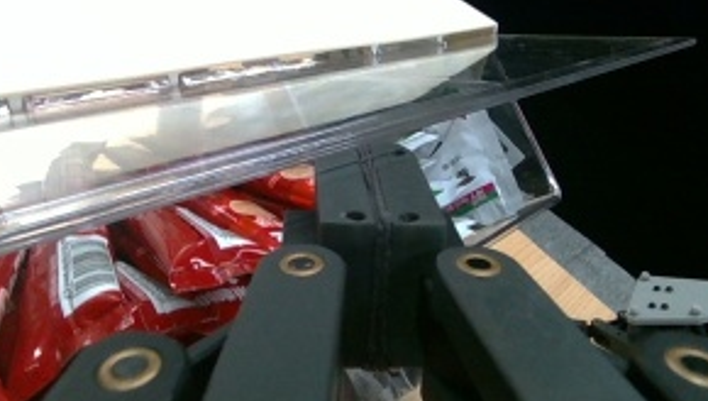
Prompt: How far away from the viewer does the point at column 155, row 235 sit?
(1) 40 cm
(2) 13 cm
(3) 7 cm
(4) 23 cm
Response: 2

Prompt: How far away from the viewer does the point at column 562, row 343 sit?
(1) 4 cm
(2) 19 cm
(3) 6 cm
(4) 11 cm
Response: 3

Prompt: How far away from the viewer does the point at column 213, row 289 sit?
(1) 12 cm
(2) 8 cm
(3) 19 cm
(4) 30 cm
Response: 1

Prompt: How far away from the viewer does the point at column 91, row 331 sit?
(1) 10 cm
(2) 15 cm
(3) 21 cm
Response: 1

